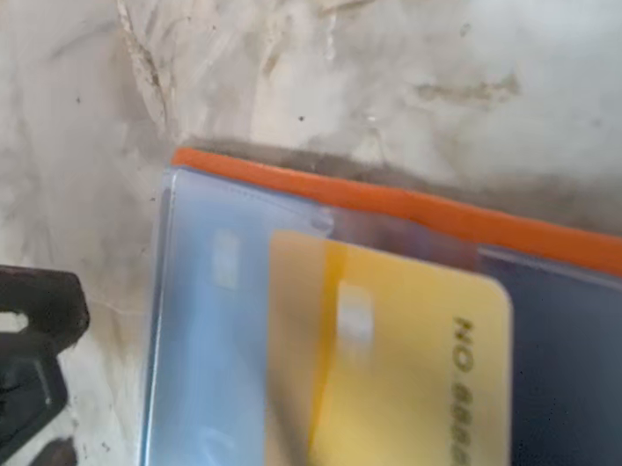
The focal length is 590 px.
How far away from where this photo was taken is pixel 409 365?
3.33 inches

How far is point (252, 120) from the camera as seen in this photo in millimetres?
135

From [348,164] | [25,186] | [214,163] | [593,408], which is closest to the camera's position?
[593,408]

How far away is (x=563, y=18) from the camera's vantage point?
0.285 ft

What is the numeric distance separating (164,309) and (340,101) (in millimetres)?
66

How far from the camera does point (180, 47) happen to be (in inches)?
5.97

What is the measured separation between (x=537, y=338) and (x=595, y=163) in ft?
0.08

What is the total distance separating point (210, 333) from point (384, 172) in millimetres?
51

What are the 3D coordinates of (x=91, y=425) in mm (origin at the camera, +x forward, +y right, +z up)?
(197, -72, -57)

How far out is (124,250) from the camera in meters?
0.18

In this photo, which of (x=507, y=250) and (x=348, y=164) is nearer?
(x=507, y=250)

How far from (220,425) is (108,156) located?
9.2 cm

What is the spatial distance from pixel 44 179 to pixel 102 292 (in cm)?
5.8

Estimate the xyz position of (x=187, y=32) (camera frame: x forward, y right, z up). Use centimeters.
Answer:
(14.9, -3.3, 5.0)

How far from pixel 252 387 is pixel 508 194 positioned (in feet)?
0.19

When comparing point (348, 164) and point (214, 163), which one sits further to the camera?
point (214, 163)

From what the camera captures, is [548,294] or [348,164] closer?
[548,294]

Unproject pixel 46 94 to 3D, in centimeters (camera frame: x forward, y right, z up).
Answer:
(21.2, -10.1, 4.9)

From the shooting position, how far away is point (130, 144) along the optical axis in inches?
6.77

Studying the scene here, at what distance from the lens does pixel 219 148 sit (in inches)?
5.65

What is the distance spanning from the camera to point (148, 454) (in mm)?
154

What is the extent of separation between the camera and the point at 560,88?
0.09m

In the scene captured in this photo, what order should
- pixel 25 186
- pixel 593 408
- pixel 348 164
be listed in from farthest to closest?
pixel 25 186 > pixel 348 164 > pixel 593 408
